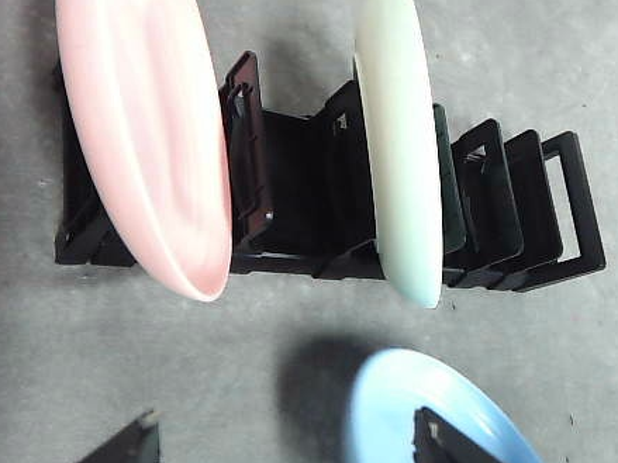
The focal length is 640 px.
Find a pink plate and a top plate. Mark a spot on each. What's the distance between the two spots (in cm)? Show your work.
Pink plate: pixel (141, 85), depth ≈ 30.3 cm
Top plate: pixel (392, 61), depth ≈ 31.7 cm
Gap in the image plane ≈ 12.2 cm
Depth gap = 31.7 - 30.3 = 1.4 cm
Straight-line distance = √(gap in the image plane² + depth gap²) = √(12.2² + 1.4²) = 12.3 cm
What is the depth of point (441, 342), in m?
0.494
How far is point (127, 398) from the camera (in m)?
0.354
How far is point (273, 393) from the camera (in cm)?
40.3
